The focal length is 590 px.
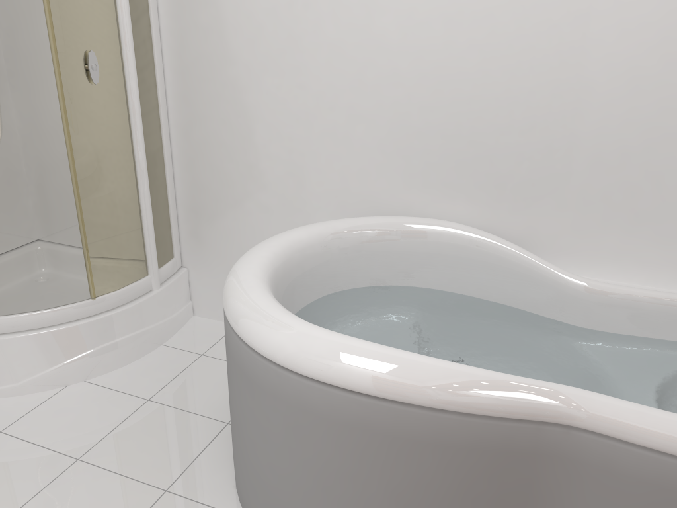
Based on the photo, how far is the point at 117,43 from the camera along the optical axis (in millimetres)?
2033

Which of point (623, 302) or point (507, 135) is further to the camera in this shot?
point (507, 135)

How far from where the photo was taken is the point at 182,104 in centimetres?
234

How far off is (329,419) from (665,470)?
0.67 metres

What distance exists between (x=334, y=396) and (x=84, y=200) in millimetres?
1306

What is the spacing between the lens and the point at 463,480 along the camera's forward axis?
124 cm

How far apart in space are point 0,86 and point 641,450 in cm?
279

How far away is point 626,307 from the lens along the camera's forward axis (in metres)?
1.70

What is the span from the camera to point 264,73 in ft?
7.09

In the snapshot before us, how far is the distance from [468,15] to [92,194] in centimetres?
140

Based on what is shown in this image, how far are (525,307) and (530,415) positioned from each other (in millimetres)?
715

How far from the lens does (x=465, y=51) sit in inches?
73.6

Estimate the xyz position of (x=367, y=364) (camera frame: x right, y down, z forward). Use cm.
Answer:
(6, 22, 119)

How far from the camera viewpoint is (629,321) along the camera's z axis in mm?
1701

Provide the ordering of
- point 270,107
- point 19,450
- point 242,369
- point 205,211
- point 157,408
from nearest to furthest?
point 242,369
point 19,450
point 157,408
point 270,107
point 205,211

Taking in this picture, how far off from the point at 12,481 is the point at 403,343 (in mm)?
1223

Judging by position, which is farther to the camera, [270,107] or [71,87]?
[270,107]

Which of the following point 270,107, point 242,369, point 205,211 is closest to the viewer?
point 242,369

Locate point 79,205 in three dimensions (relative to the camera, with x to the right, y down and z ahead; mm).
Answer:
(-899, -169, 2036)

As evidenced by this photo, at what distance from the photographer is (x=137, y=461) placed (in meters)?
1.82

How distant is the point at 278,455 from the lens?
137 cm

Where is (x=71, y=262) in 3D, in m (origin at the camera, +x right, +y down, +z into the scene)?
(-1.28, 0.04, 2.81)
